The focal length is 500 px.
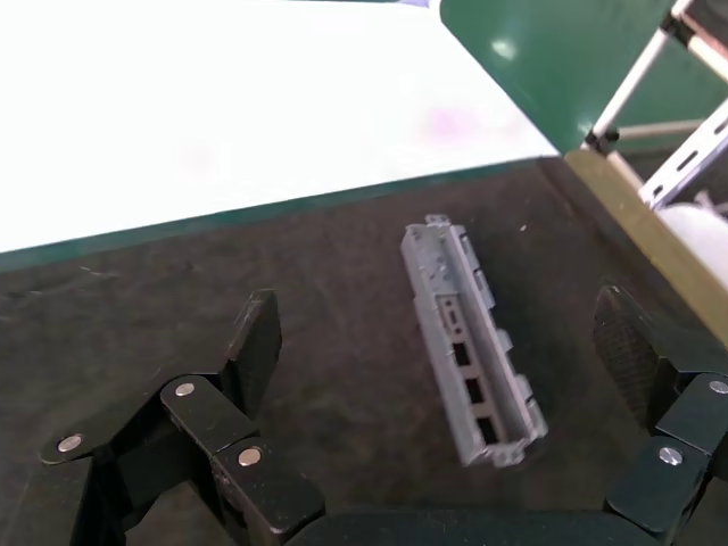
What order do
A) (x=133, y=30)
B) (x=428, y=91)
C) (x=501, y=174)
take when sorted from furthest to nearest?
(x=428, y=91)
(x=133, y=30)
(x=501, y=174)

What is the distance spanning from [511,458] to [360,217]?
15.9cm

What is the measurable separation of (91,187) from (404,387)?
29.4 centimetres

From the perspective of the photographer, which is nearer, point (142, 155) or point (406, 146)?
point (142, 155)

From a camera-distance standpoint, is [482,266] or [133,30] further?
[133,30]

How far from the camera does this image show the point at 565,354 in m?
0.265

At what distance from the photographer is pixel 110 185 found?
395 millimetres

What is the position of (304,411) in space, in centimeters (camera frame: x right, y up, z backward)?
(-2.6, -6.1, -22.1)

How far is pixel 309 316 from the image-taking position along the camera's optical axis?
0.827 ft

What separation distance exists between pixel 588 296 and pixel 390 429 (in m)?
0.156

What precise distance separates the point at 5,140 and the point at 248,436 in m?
0.401

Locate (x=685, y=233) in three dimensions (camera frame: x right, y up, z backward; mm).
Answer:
(284, 35, -413)

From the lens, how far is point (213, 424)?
0.316ft

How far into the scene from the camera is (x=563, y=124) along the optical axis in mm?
1868

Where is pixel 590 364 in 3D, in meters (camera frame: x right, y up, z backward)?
(0.126, -0.051, -0.263)

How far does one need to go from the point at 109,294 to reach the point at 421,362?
0.151m

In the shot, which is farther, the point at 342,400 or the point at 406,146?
the point at 406,146

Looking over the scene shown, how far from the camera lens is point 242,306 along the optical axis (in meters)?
0.248

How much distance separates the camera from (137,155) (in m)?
0.422

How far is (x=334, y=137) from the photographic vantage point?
0.513 meters

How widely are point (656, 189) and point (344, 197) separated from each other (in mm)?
346

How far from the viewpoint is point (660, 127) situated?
1167 mm

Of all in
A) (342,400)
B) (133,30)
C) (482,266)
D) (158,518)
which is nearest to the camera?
(158,518)
